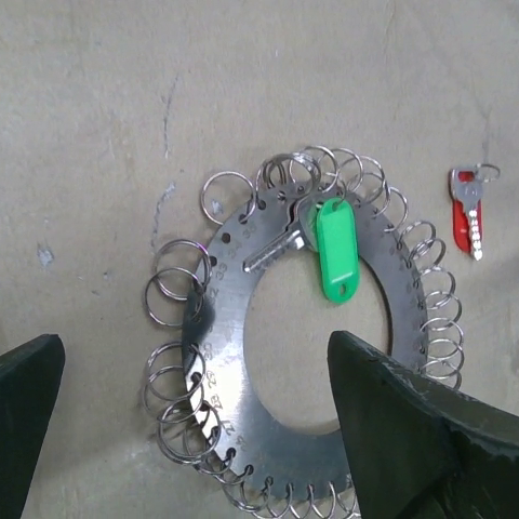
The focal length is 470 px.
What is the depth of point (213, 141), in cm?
19.6
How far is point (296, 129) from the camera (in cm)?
21.6
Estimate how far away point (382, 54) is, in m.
0.244
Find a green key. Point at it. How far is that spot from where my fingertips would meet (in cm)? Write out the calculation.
Where the fingertips would meet: at (195, 342), depth ≈ 14.8 cm
Green key: at (335, 222), depth ≈ 20.8 cm
Forward = object depth - fingertip depth = 20.8 - 14.8 = 6.0 cm
Right of the fingertips ≈ 6.0 cm
Down from the fingertips ≈ -4.4 cm
Total distance = √(forward² + right² + down²) = √(6.0² + 6.0² + (-4.4)²) = 9.6 cm
